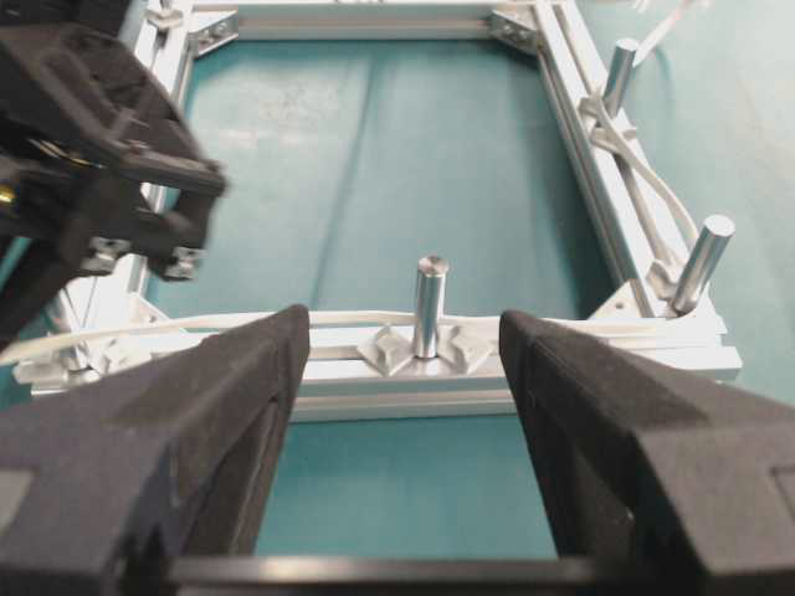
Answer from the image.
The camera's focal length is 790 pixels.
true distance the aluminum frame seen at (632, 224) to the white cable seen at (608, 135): 7.1 centimeters
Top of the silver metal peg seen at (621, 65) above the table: 7.9 centimeters
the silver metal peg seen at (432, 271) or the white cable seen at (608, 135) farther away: The white cable
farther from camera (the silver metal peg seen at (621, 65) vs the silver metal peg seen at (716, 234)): The silver metal peg seen at (621, 65)
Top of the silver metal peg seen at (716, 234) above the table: 8.0 centimeters
